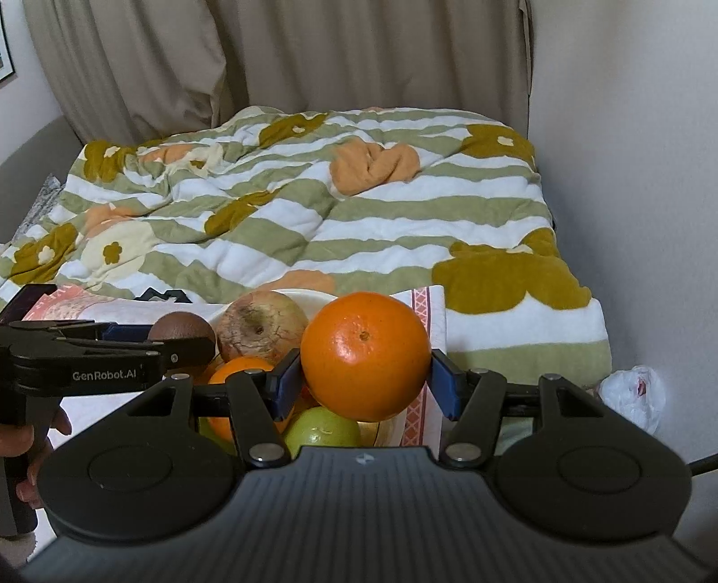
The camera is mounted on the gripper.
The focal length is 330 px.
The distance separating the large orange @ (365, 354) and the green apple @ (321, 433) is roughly 10 cm.
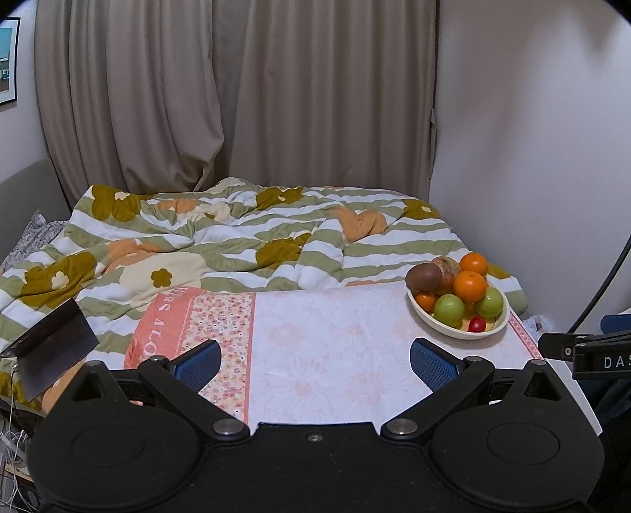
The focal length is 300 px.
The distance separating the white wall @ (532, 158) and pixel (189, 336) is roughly 111 cm.
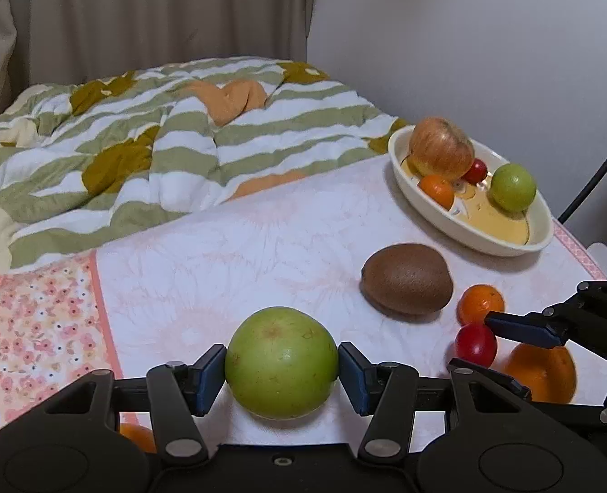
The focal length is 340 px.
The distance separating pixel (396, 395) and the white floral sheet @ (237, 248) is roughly 18 cm.
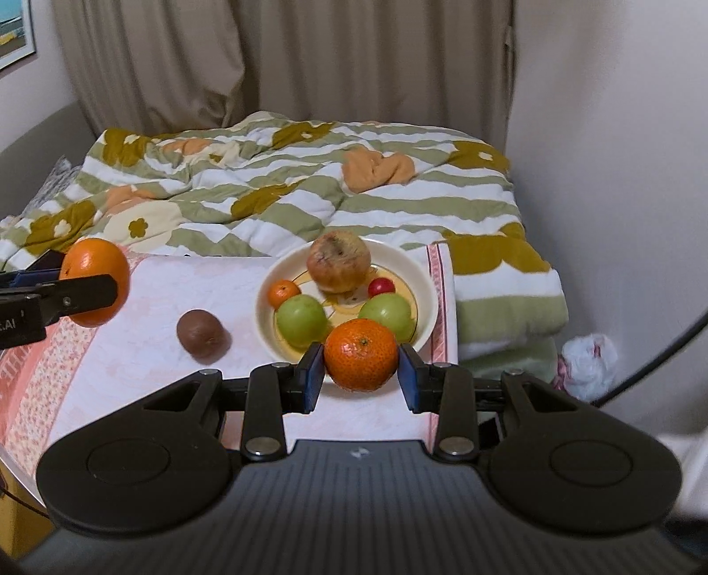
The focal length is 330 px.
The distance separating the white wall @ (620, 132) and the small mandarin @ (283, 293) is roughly 73 cm.
